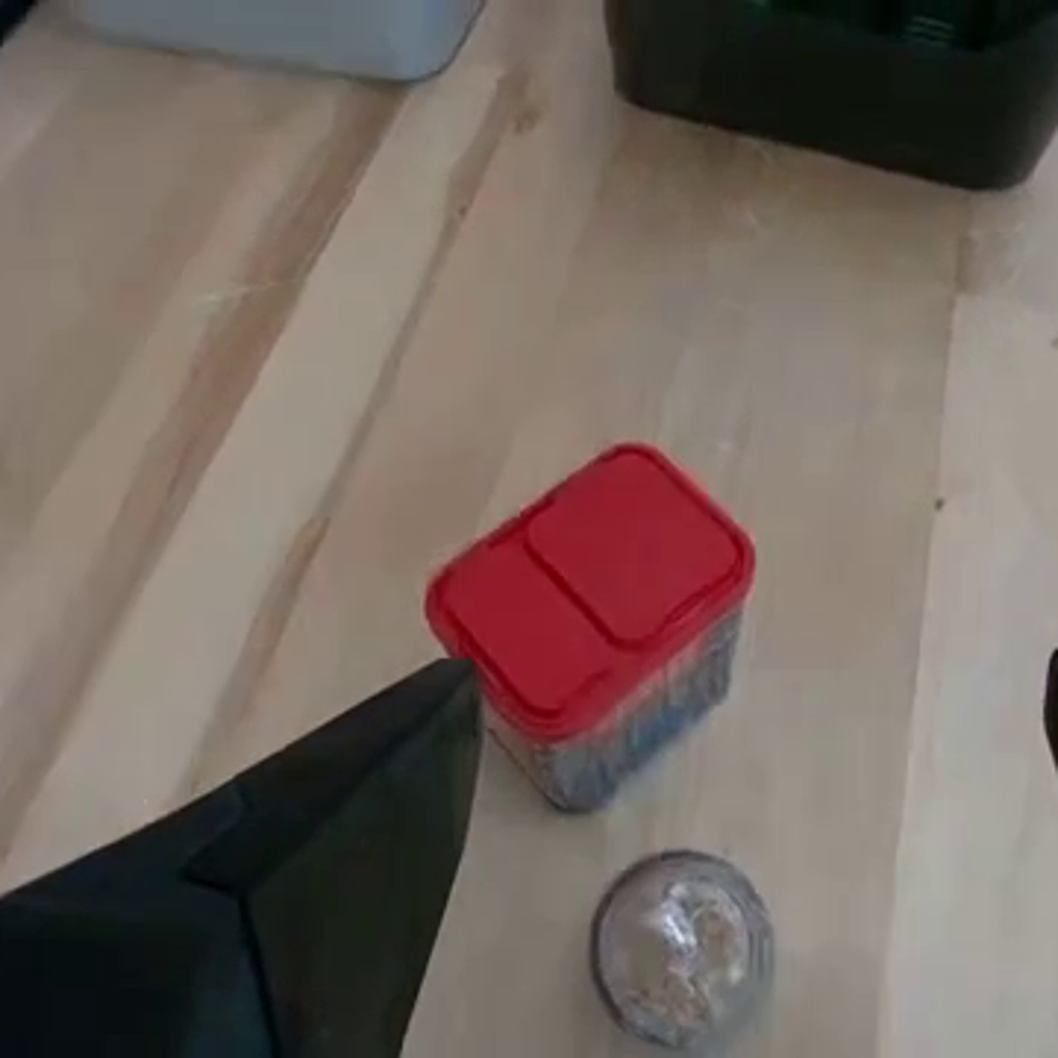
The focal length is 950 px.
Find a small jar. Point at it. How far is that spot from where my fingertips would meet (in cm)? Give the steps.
Where the fingertips would meet: pixel (757, 695), depth: about 10.9 cm
Small jar: pixel (683, 947), depth: about 19.1 cm
Forward = object depth - fingertip depth = 19.1 - 10.9 = 8.2 cm
Right of the fingertips: about -0.7 cm
Down from the fingertips: about 6.5 cm
Straight-line distance = sqrt(forward^2 + right^2 + down^2) = sqrt(8.2^2 + (-0.7)^2 + 6.5^2) = 10.5 cm
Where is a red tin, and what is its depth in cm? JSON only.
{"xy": [592, 621], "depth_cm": 19.9}
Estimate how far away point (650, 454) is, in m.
0.22
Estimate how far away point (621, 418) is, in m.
0.32
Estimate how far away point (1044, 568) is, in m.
0.30
